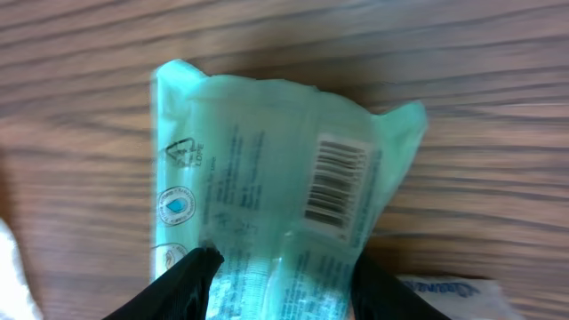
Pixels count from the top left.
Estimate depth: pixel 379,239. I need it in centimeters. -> 10.7 cm
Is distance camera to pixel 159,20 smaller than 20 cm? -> yes
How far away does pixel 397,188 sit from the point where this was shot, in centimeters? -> 10.1 cm
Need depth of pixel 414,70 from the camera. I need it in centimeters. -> 9.0 cm
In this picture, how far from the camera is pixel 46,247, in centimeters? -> 13.0 cm
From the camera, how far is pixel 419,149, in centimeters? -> 9.7 cm
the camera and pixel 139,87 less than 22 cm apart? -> yes
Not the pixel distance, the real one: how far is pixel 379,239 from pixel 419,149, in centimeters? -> 3.6 cm
